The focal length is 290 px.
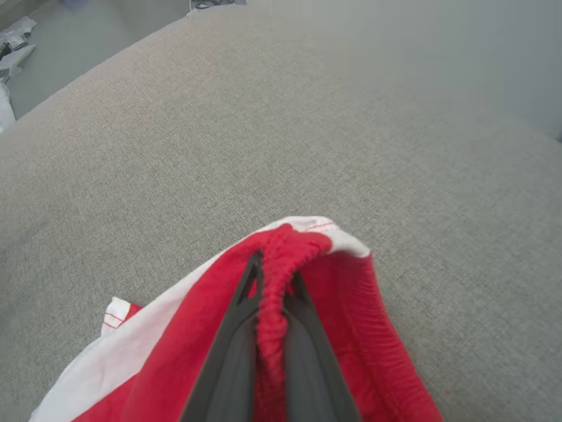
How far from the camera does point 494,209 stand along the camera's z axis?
0.576 ft

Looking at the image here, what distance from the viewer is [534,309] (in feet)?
0.458

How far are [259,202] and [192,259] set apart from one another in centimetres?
6.0

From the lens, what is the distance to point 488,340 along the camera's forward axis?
13.4cm

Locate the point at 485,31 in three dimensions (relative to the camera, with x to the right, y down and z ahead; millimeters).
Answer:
(294, -257, 435)

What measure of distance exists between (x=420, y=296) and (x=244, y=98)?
0.223 m

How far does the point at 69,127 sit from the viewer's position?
31.4 cm

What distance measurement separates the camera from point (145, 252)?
197 mm

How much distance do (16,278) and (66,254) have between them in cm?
5.4

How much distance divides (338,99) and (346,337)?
199 mm

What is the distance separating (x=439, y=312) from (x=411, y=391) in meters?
0.043

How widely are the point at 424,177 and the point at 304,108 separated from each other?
114mm

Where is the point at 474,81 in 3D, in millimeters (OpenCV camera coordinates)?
(311, -208, 487)

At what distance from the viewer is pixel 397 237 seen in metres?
0.172

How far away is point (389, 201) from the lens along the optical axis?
7.40 inches

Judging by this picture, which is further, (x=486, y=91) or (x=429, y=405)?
(x=486, y=91)

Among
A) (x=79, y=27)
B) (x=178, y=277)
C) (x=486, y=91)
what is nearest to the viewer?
(x=178, y=277)

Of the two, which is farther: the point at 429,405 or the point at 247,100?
the point at 247,100

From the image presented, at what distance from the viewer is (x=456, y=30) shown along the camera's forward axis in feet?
1.536

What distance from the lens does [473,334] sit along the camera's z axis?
5.38 inches

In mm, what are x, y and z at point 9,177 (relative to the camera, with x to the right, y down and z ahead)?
(-299, -38, 299)

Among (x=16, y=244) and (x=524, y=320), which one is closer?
(x=524, y=320)

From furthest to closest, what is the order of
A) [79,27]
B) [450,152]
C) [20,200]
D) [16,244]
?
[79,27], [20,200], [16,244], [450,152]
